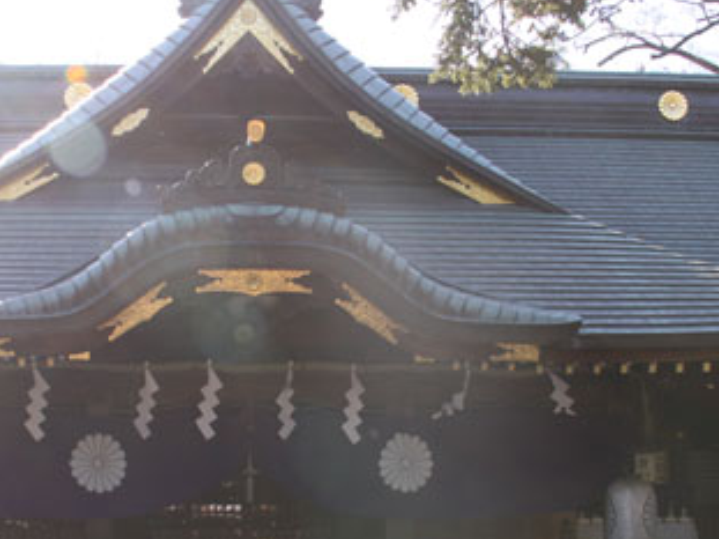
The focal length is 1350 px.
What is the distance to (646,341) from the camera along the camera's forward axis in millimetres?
11003

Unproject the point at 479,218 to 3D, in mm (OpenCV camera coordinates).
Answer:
(1198, -503, 13771)

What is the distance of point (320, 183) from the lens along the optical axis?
438 inches

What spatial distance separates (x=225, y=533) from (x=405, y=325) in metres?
2.90

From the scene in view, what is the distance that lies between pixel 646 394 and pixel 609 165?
5911 mm

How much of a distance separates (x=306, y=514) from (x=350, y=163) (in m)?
3.82

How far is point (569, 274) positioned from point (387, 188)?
221 cm

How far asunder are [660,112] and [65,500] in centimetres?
1058

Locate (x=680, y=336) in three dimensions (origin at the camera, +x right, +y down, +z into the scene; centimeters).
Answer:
(255, 54, 1100)

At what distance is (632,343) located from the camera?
11.0m

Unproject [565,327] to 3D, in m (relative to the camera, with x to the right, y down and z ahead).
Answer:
(1.57, 0.45, 10.53)

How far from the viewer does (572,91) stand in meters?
18.2

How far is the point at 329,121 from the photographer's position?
13644mm

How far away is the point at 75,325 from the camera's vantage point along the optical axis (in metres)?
10.2

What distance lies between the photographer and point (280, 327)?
11.5 metres

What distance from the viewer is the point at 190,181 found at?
35.8ft

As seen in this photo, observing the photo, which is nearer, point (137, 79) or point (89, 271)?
point (89, 271)

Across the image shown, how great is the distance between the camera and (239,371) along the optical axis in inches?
455

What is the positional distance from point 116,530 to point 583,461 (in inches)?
164

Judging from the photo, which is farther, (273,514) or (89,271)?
(273,514)

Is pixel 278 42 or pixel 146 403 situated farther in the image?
pixel 278 42
